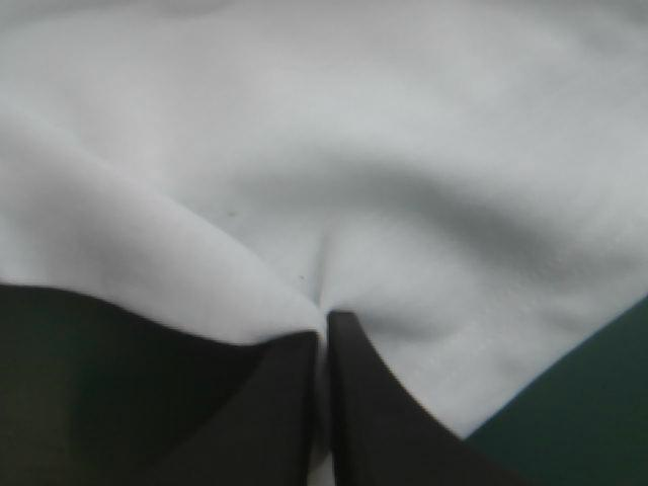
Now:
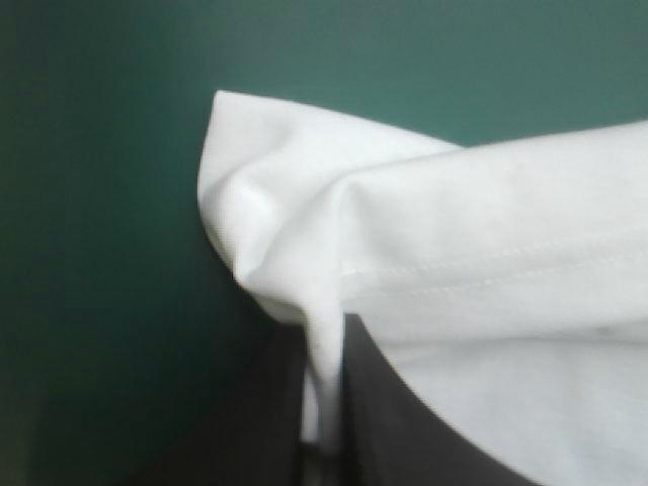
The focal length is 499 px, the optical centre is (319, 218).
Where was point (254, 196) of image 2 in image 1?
out of view
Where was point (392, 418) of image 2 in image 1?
on the gripper
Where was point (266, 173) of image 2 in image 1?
out of view
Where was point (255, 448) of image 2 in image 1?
on the gripper
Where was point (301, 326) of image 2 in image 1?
on the gripper
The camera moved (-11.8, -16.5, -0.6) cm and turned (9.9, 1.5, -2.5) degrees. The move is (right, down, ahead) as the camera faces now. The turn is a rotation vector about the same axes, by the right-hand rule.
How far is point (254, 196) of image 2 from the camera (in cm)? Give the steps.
Match in image 1: out of view, so can't triangulate
Depth ≈ 12.9 cm
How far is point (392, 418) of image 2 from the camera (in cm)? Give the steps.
Match in image 1: it moves with the camera, so can't triangulate
Depth ≈ 7.5 cm
